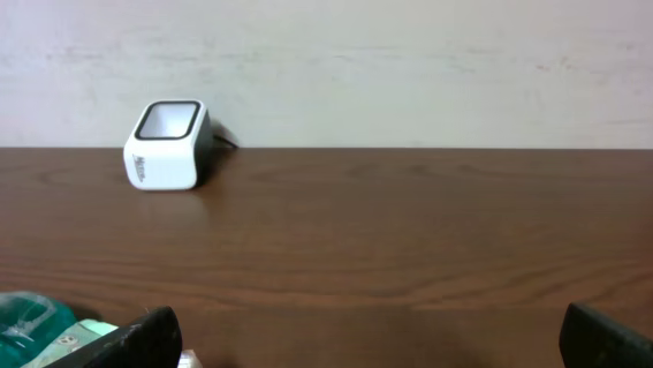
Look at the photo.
Horizontally, is the bottle near (37, 317) to the left or right of the gripper in the frame?
=> left
Is the straight-line distance from the robot's fingertips to the pale green packet near (88, 329) at most 20cm?
=> nope
